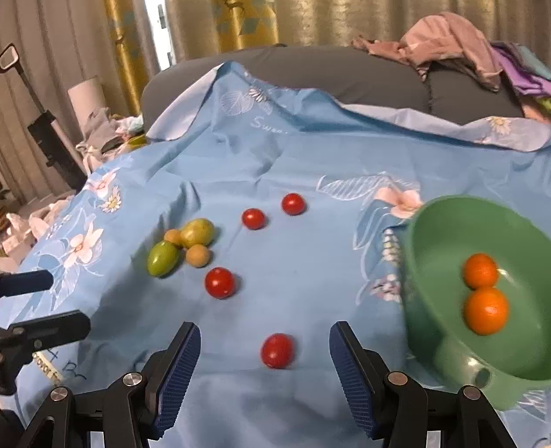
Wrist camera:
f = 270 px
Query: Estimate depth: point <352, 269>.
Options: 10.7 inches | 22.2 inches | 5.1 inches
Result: 10.7 inches
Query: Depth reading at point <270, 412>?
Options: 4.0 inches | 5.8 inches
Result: 5.8 inches
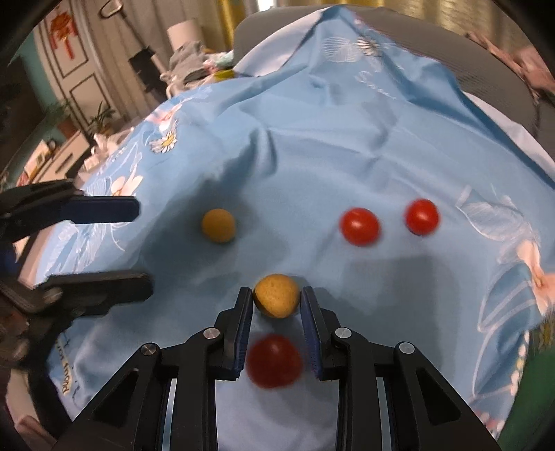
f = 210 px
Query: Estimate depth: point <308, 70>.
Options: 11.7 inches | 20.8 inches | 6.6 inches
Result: 11.7 inches
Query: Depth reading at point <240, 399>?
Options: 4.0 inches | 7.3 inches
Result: 4.0 inches
